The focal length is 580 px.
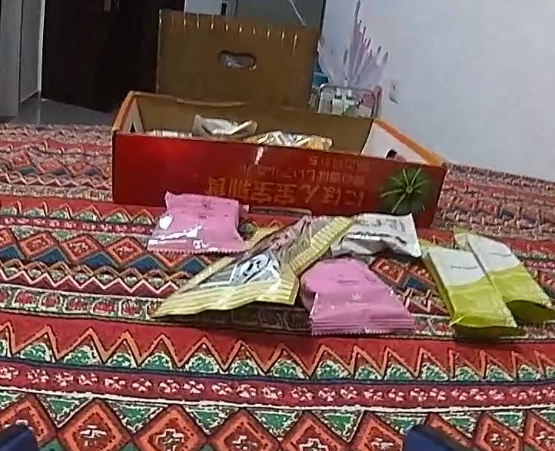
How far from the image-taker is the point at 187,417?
27.3 centimetres

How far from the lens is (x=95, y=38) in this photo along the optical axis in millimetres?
4370

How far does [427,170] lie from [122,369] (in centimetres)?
38.3

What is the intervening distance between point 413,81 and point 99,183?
164.1cm

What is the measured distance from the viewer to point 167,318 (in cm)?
35.8

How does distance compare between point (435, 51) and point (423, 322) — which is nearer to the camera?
point (423, 322)

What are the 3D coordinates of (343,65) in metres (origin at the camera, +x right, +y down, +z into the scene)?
(0.337, -0.806, 2.810)

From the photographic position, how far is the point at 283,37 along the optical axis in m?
1.42

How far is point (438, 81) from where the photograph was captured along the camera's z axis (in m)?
1.81

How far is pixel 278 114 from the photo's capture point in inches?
29.59

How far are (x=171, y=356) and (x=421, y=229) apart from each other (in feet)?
1.16

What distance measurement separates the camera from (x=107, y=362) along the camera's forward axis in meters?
0.30

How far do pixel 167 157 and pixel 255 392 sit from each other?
0.923ft

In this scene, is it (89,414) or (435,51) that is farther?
(435,51)

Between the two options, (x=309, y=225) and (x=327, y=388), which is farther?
(x=309, y=225)

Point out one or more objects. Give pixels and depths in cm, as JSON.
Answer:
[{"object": "red cardboard box", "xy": [277, 181], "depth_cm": 54.8}, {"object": "long yellowish bag", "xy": [254, 273], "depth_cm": 35.7}]

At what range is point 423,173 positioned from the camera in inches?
22.41

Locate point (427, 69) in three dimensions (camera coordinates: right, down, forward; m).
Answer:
(0.519, -0.543, 1.895)
